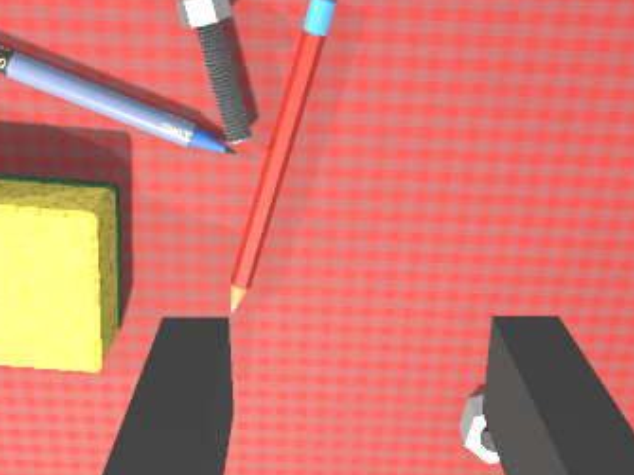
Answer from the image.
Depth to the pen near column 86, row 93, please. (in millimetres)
I'd estimate 252mm.

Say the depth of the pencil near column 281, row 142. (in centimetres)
26.0cm from the camera.

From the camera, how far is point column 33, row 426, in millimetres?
320mm from the camera.

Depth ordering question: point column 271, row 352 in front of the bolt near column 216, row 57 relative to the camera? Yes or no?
no

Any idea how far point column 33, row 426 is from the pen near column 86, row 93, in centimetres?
Somewhere around 15.9cm.

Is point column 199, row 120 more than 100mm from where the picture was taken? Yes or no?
yes

